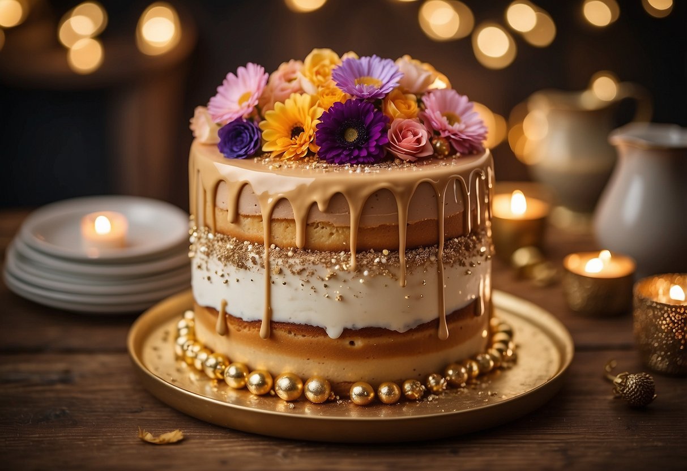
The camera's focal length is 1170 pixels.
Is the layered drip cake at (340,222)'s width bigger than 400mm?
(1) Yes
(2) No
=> (2)
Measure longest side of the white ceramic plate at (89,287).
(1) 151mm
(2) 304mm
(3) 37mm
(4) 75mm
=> (1)
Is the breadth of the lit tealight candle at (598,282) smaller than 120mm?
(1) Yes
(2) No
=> (1)
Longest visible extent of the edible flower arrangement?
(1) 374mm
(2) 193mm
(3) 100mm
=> (2)
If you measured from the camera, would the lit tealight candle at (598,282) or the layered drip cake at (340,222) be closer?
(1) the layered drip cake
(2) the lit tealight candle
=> (1)
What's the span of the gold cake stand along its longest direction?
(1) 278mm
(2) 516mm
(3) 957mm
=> (1)
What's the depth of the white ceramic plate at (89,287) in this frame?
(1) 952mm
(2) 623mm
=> (1)
